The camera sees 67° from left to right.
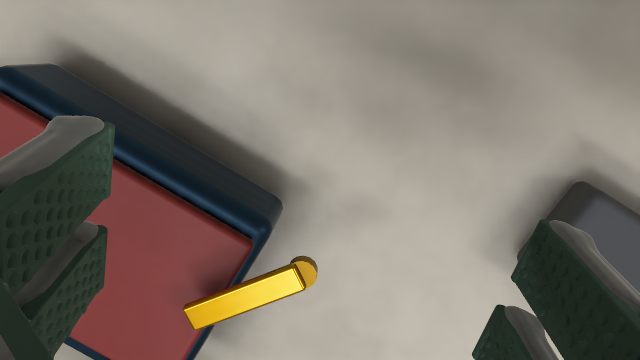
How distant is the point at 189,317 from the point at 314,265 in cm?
6.5

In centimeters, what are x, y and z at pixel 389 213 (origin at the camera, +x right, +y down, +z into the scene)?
(4.1, 2.0, 28.7)

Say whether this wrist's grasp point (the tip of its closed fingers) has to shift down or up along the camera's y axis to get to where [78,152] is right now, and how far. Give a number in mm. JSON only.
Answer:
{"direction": "up", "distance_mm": 26}

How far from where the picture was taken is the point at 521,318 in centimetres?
13.6

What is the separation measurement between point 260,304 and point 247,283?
0.012 metres

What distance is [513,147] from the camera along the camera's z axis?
0.271 m

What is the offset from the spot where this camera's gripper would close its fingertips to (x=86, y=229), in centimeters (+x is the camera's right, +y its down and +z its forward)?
(-5.9, -0.7, -1.0)

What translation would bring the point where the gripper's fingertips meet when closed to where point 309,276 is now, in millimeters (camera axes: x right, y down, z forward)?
(-3, 24, 86)

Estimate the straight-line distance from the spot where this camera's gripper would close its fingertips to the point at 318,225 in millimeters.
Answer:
158

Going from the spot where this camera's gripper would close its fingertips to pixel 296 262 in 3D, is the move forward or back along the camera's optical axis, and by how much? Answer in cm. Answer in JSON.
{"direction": "forward", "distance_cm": 8.4}

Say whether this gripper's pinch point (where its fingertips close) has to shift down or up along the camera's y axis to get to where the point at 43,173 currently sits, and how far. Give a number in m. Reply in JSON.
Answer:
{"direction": "up", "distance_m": 0.021}

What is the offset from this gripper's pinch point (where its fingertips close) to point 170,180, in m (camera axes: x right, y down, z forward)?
(-0.073, -0.020, 0.105)

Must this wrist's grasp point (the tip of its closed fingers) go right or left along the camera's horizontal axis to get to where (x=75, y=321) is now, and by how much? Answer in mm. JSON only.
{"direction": "left", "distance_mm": 61}

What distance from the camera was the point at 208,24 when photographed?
26.7 cm

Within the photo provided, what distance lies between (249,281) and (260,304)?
12 mm

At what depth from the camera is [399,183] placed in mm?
282

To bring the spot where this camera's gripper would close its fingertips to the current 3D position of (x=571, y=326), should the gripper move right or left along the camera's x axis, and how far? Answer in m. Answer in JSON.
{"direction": "right", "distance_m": 0.059}

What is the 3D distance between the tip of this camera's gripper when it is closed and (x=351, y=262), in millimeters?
167

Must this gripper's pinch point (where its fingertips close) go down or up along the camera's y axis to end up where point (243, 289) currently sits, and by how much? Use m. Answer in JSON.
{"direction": "down", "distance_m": 0.030}

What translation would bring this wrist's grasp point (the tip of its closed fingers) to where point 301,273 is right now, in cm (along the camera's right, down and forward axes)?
(-0.7, 2.3, 8.6)
